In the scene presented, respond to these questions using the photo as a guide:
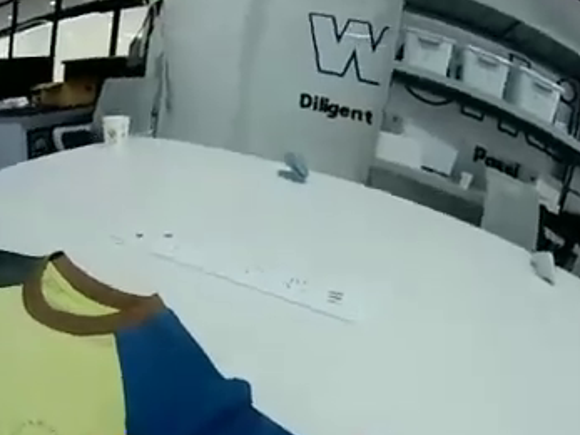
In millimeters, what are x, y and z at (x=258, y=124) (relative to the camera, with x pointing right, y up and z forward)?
(-217, 706, 2617)

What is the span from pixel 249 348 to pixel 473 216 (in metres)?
2.293

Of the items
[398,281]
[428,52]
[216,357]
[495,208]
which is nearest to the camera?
[216,357]

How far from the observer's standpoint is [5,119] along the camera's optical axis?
1627 millimetres

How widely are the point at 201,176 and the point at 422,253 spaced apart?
0.422m

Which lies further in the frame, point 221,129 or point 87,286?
point 221,129

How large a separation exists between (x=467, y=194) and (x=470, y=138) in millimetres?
725

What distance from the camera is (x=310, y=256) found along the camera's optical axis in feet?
1.412

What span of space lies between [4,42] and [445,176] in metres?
5.521

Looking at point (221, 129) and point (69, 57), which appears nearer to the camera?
point (221, 129)

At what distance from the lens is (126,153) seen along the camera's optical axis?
0.775 metres

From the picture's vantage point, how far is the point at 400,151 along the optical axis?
1.890 metres

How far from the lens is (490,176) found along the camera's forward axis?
1.539 metres

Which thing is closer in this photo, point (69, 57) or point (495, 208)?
point (495, 208)

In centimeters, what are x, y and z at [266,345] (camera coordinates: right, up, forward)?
(-1.7, -9.9, 26.1)

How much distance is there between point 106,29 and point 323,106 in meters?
2.553

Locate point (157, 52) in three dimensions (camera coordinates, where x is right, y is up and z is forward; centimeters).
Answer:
(-85.5, 120.9, 220.0)

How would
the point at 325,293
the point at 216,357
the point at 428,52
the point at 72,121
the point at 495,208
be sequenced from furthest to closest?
the point at 72,121 → the point at 428,52 → the point at 495,208 → the point at 325,293 → the point at 216,357

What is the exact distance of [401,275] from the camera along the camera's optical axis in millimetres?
444

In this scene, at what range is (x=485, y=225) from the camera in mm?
1479

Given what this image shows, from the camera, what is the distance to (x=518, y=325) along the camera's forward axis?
398 mm

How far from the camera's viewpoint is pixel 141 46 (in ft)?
7.241

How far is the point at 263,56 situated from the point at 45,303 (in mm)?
2575
